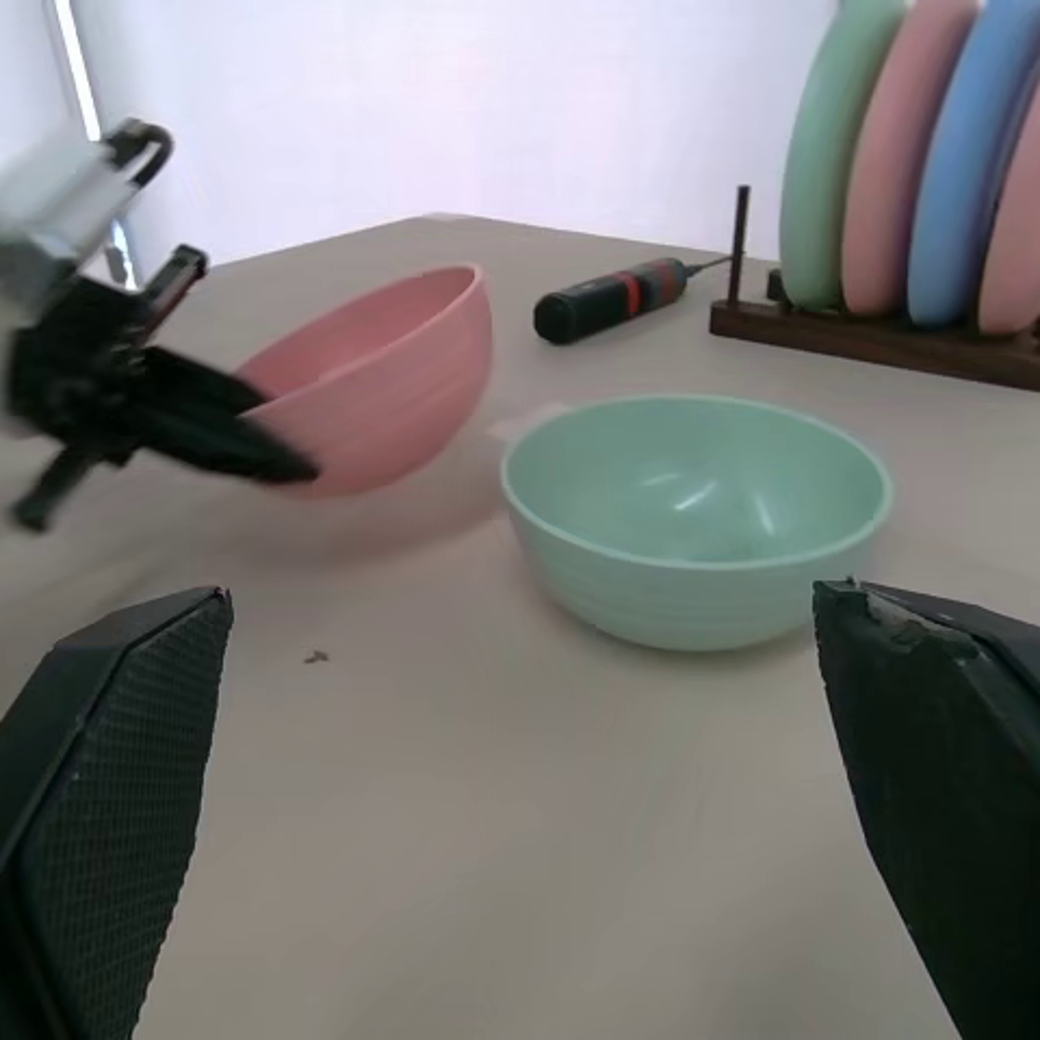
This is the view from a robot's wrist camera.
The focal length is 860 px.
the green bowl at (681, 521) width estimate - 110 mm
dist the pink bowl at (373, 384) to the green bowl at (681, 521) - 134 mm
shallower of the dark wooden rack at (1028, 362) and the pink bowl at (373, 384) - the pink bowl
